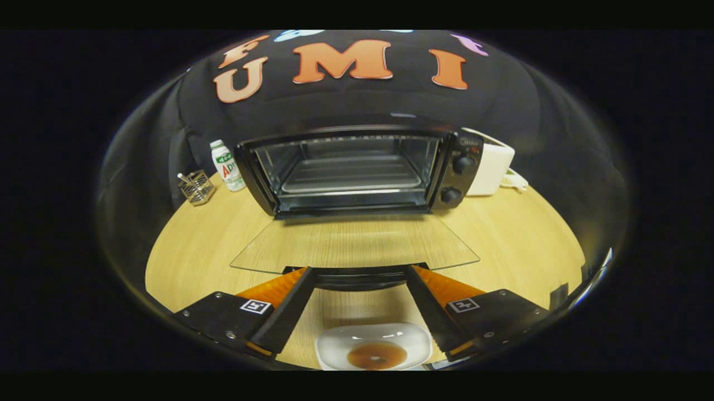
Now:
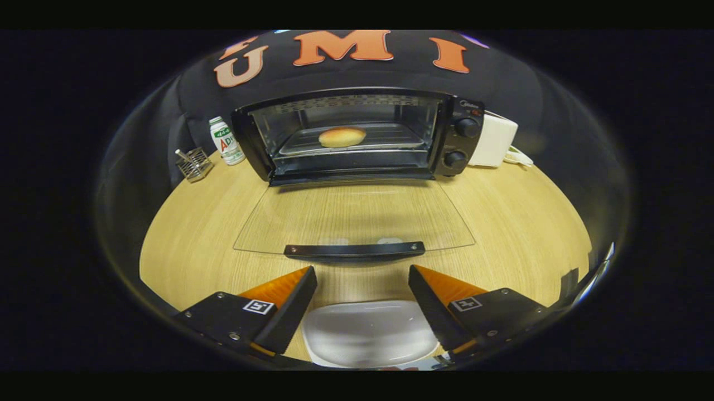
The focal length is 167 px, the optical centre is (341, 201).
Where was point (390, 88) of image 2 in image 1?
[390, 128]
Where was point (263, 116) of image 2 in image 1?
[265, 151]
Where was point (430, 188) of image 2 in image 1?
[427, 222]
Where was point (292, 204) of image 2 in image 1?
[297, 237]
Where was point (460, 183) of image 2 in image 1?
[456, 215]
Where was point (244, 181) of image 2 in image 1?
[248, 210]
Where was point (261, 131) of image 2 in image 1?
[264, 168]
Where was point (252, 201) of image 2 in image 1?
[257, 230]
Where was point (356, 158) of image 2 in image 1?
[357, 198]
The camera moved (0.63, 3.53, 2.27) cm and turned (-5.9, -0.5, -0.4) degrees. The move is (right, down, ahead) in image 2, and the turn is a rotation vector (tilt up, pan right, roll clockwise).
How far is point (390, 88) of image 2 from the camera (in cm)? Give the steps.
In image 1: (390, 128)
Lens distortion: too large to triangulate
Depth by eye ≈ 17.1 cm
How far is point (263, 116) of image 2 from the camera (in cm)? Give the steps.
In image 1: (265, 151)
Lens distortion: too large to triangulate
Depth by eye ≈ 20.6 cm
